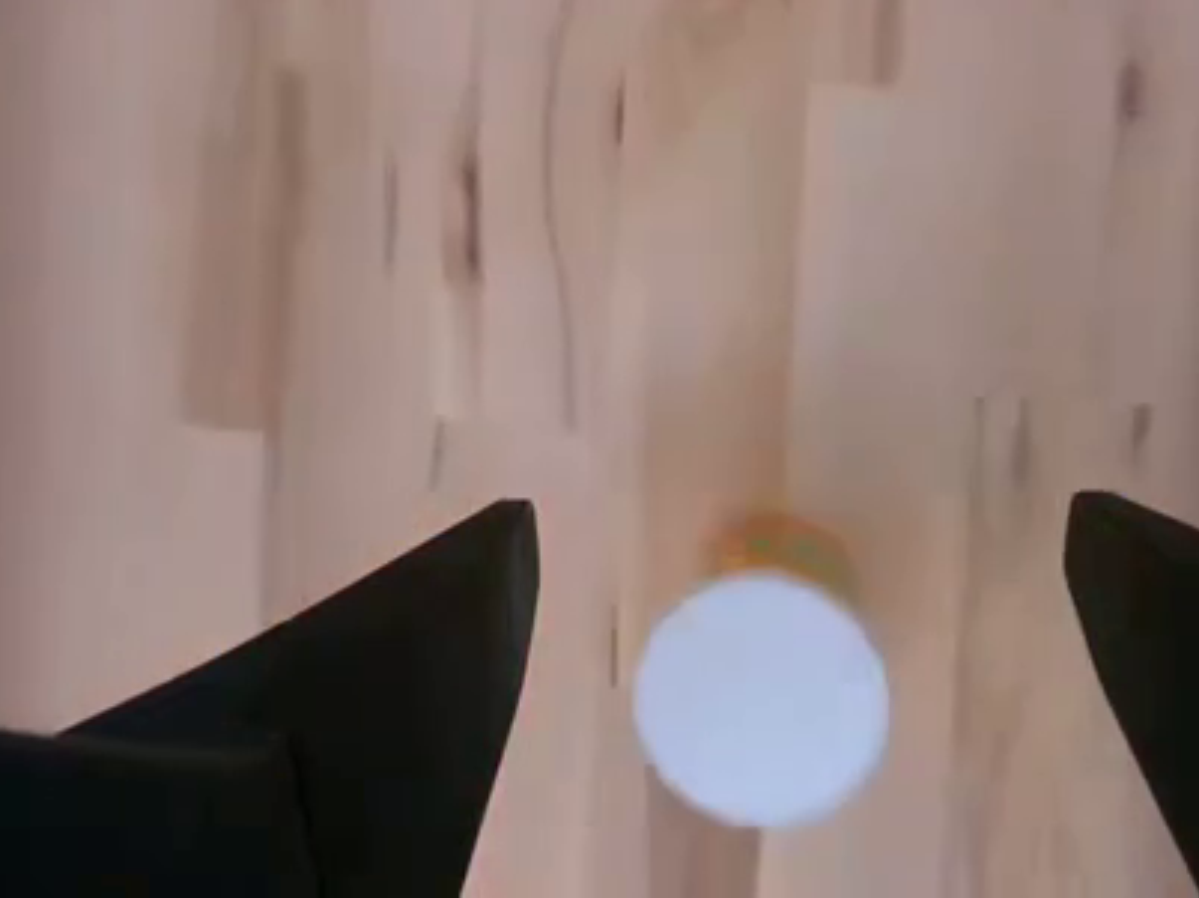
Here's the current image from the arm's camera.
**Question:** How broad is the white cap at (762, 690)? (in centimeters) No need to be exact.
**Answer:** I'd estimate 4 centimeters.

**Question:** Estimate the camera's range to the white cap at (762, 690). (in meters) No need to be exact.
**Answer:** The depth is 0.17 meters.

